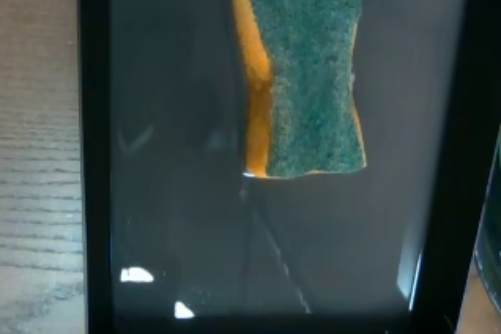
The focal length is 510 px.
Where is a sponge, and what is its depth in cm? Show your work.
Pixel: (295, 5)
Opposite edges: (246, 73), (350, 72)
Size in the image = √((350 − 246)² + (73 − 72)²) = 104 px
Physical size ≈ 4.7 cm
Distance from the camera = focal length × physical size ÷ size in the image = 510 × 4.7 ÷ 104 = 23.0 cm
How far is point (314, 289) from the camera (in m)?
0.29
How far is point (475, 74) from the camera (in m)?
0.25
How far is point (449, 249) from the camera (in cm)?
27.4
